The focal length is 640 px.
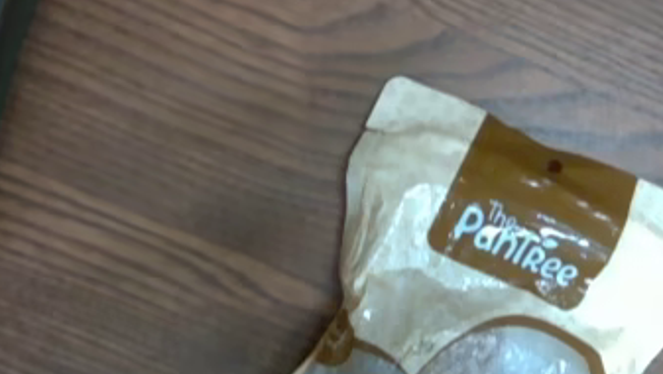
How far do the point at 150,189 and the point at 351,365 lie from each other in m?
0.12

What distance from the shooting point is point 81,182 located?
287 mm

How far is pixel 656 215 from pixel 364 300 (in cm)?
12.3

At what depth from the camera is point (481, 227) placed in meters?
0.24

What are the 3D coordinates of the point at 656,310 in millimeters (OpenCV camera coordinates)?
(132, 49, 240)

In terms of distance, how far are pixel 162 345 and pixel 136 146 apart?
0.08 meters

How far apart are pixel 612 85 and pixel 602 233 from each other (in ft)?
0.23

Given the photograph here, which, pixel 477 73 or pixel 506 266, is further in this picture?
pixel 477 73

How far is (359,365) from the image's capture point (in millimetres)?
236

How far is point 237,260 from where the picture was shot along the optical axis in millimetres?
280

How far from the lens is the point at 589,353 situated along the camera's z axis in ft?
0.79

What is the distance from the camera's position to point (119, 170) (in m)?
0.29

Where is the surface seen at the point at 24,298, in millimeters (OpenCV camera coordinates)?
(-127, 48, 286)

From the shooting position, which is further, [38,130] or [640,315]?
[38,130]

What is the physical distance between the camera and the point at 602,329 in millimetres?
242

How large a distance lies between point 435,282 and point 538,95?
9.6 cm

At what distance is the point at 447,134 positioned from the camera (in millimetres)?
257

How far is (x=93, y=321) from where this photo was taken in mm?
284

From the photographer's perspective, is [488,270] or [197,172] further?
[197,172]

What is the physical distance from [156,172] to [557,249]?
169mm

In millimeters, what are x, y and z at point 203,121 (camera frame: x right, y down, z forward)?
(-52, -27, 284)
